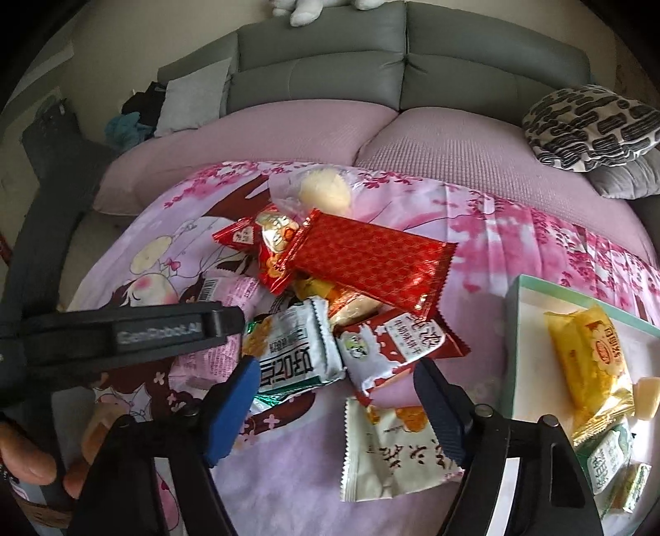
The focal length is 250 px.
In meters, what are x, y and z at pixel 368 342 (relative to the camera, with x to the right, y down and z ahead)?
(0.021, 0.032, 0.155)

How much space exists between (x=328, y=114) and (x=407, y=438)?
745mm

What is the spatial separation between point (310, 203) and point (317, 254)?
8.4 cm

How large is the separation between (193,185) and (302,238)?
30.3 cm

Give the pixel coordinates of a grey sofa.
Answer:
[371, 62]

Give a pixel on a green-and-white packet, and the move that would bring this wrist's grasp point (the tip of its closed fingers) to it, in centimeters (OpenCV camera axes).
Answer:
[289, 355], offset (-2.7, 0.1, 1.3)

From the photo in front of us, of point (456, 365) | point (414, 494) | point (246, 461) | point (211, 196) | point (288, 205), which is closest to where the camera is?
point (414, 494)

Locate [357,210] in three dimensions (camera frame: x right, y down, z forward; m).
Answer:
(0.026, -0.091, 0.275)

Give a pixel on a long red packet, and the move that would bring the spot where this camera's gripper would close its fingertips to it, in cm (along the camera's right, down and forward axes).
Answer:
[367,260], offset (2.1, -5.7, 4.0)

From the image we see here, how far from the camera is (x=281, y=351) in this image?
0.15m

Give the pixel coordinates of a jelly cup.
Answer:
(646,396)

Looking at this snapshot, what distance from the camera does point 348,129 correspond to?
51.5cm

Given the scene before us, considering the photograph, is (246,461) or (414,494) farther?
(246,461)

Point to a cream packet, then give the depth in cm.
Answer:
(392,450), 12.0 cm

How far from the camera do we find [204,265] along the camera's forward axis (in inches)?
9.33

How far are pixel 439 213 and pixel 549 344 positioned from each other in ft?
0.60

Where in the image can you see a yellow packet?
(590, 351)

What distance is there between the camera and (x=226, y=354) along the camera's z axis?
0.16 metres

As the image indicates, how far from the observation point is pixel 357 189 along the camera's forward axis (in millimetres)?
301

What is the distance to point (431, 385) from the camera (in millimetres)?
91

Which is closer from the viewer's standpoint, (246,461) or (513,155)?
(246,461)

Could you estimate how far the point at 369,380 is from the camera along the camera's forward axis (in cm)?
14.1

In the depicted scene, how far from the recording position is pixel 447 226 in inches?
9.73
